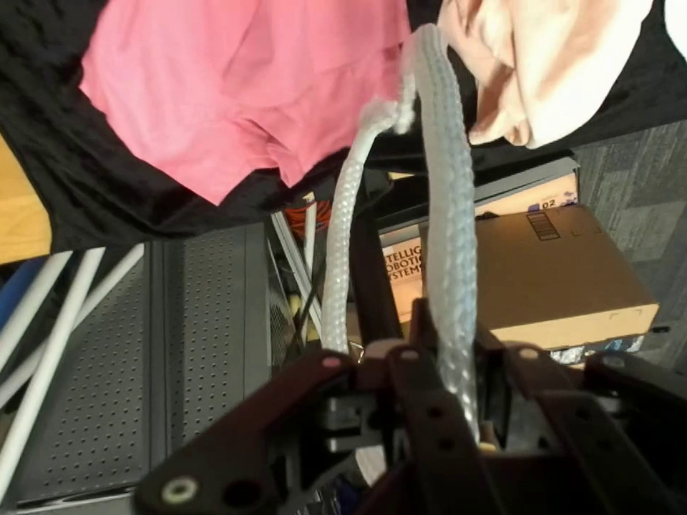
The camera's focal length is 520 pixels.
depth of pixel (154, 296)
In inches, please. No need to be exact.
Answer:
49
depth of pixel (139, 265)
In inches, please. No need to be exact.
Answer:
55
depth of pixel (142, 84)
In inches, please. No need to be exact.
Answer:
16
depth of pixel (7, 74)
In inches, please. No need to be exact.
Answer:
16
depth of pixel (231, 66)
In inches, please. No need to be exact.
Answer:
16
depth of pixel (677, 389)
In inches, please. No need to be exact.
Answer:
4
